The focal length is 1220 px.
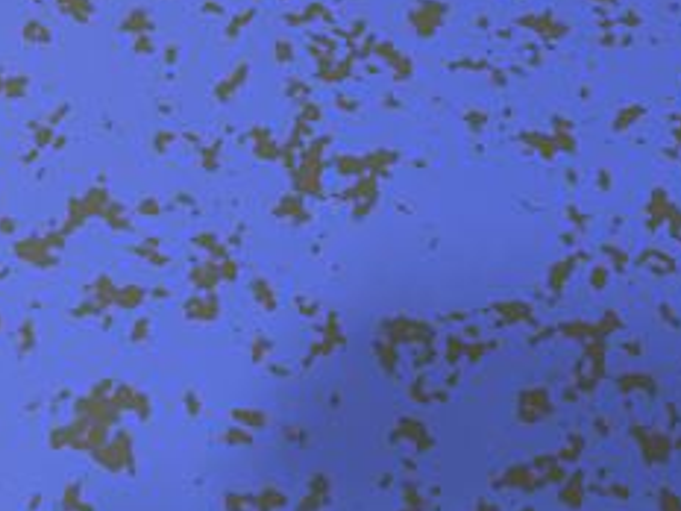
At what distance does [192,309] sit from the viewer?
0.194 m

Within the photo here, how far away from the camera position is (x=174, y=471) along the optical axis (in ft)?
0.603

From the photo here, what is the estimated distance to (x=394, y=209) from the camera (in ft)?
0.663

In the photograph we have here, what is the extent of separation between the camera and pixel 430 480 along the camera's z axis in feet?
0.606

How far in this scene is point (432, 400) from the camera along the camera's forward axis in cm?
19.0

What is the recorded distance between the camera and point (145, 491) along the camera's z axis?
182mm

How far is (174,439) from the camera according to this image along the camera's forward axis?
18.6 cm
